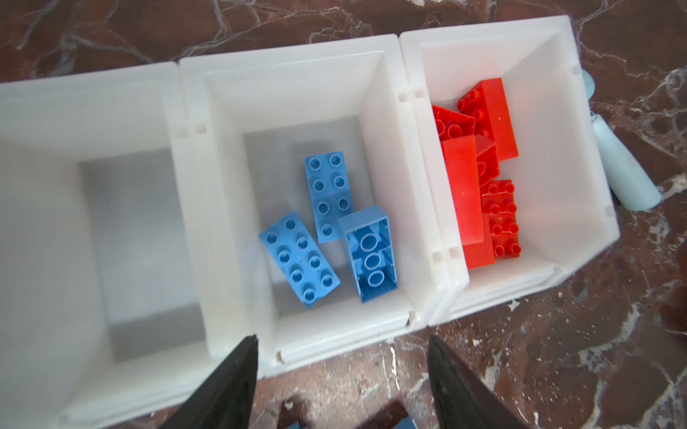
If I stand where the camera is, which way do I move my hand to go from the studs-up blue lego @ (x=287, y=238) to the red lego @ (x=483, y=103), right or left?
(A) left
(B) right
(B)

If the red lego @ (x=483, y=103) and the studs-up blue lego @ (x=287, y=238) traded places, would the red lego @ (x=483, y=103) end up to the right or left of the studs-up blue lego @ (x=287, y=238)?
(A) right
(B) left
(B)

